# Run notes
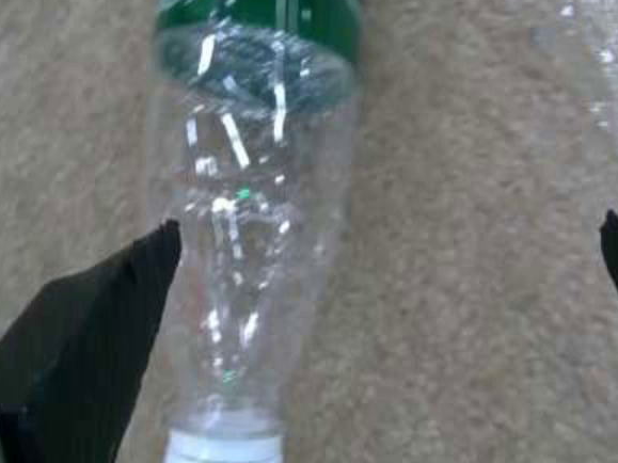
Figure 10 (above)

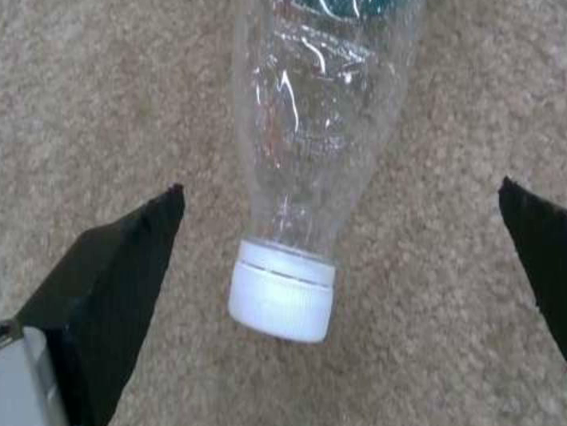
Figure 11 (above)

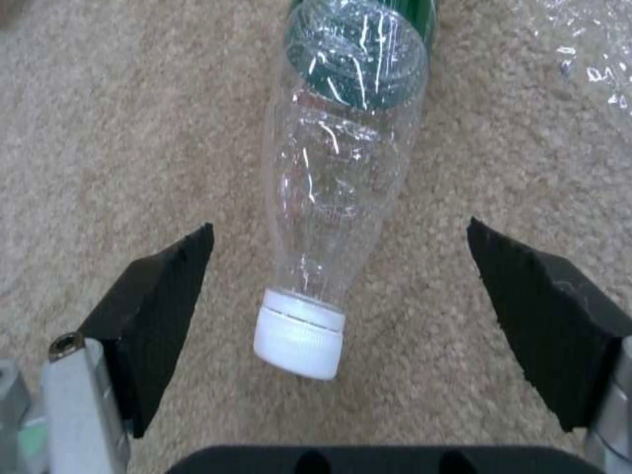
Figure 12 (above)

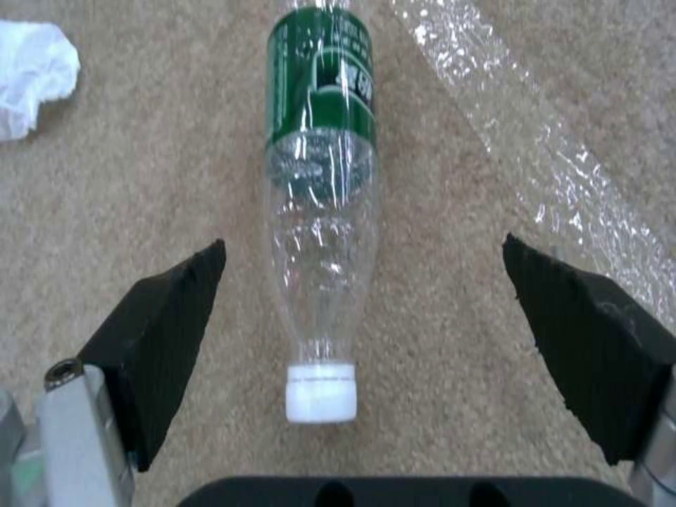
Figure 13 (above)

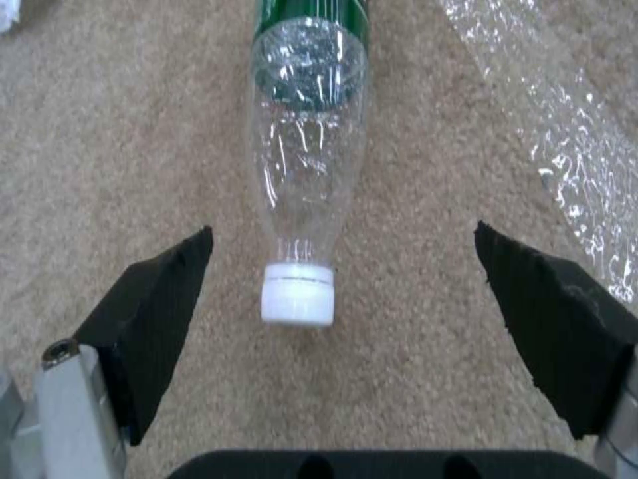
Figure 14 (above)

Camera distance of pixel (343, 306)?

6.7 inches

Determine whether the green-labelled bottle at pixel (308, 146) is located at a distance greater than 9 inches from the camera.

no

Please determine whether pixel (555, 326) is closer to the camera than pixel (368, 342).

yes

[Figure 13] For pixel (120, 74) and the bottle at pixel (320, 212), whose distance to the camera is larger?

pixel (120, 74)

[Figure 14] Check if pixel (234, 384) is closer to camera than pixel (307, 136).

no

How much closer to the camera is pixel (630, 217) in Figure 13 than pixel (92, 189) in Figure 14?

1.6 inches

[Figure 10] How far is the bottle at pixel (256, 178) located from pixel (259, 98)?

0.6 inches

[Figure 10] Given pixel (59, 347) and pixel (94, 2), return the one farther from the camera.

pixel (94, 2)

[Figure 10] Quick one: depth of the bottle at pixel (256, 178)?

5.4 inches

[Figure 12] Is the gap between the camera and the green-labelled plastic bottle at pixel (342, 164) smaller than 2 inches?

no

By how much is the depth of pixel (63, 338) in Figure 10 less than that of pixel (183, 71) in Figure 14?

5.4 inches

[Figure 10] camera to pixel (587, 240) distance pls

6.5 inches

